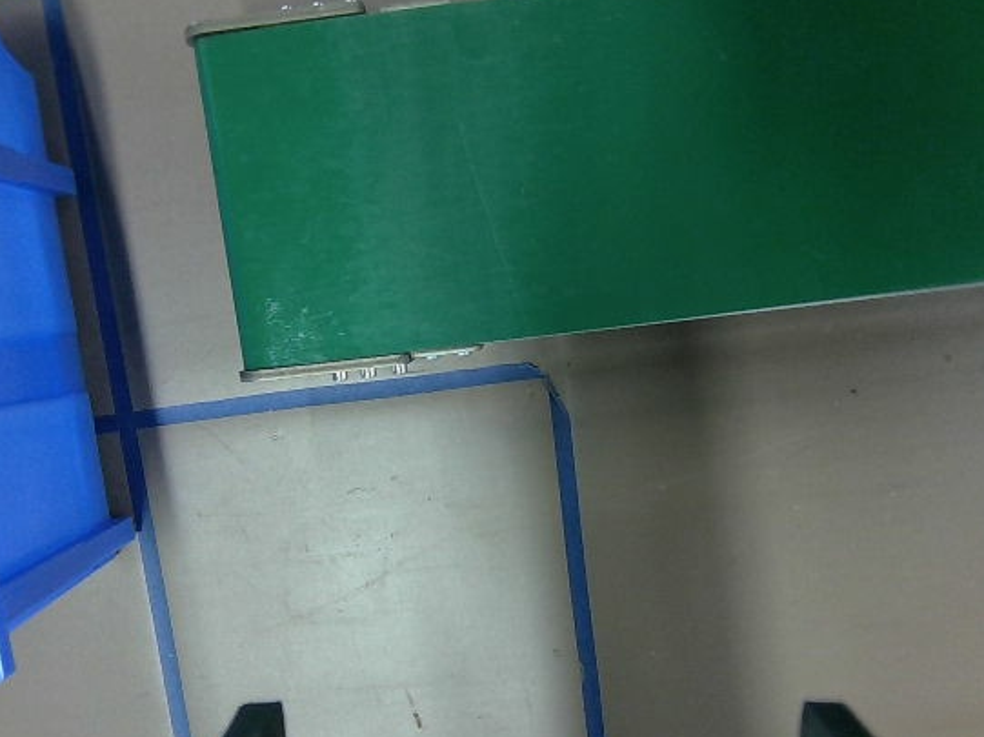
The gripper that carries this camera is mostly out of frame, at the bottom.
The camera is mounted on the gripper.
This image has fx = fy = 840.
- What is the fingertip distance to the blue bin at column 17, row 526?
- around 31.2 cm
